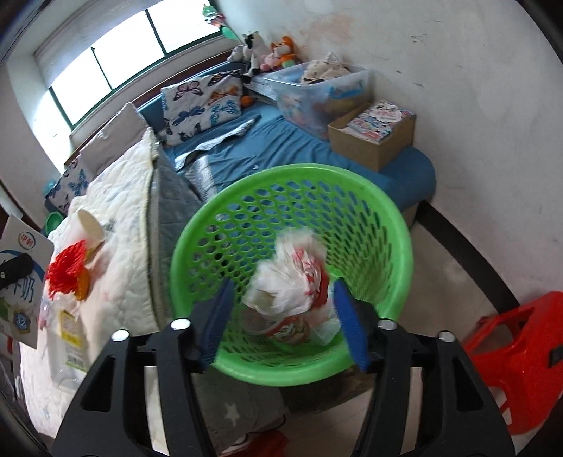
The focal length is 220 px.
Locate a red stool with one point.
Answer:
[521, 352]

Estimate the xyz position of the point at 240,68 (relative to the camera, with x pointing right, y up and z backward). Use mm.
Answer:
(-316, 1172, -1271)

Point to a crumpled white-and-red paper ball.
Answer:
(292, 278)

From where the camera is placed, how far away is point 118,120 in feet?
3.552

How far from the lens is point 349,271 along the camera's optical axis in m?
0.384

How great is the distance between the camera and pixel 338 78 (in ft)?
1.968

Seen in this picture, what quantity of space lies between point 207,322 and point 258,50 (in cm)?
159.4

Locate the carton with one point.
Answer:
[25, 253]

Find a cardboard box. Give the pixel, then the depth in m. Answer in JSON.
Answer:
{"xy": [373, 137], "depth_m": 0.617}

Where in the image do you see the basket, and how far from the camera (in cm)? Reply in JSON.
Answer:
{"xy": [292, 176], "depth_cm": 30.4}

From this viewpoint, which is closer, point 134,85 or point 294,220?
point 294,220

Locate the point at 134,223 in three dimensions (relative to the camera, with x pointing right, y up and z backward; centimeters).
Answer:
(-22.0, 0.4, -26.8)

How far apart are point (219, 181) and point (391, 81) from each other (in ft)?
2.537

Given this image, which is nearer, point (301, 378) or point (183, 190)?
point (301, 378)

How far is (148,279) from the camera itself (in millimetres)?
203

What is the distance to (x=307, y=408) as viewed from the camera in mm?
291

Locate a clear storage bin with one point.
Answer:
(313, 91)

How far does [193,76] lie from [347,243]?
5.751ft

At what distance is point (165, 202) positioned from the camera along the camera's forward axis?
34.6cm

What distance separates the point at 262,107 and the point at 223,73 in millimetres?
445

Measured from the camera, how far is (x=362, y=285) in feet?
1.093

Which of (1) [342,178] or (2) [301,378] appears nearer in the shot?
(2) [301,378]

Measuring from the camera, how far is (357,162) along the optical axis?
0.673 m
